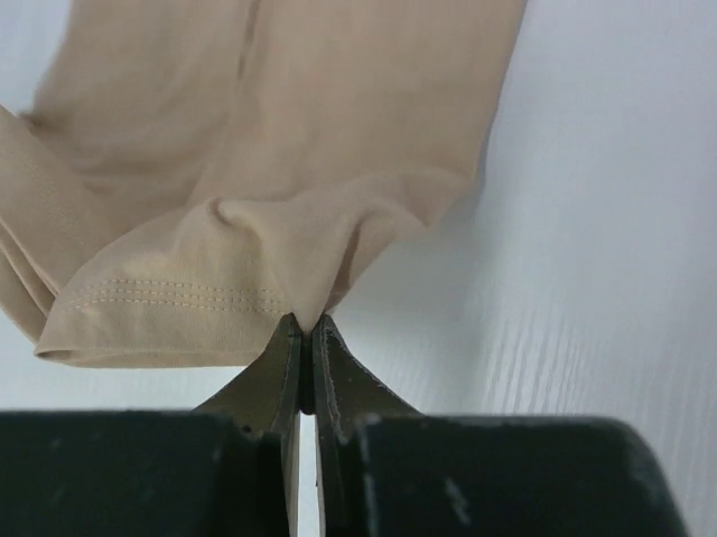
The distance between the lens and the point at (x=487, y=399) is 8.0 in.
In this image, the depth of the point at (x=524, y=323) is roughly 7.9 in.
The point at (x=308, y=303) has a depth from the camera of 5.3 in.
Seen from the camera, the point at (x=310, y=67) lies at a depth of 8.6 in.
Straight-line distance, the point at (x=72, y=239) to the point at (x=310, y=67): 5.0 in.
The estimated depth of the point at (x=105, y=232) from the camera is 7.4 in.
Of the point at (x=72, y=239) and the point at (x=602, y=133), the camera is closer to the point at (x=72, y=239).
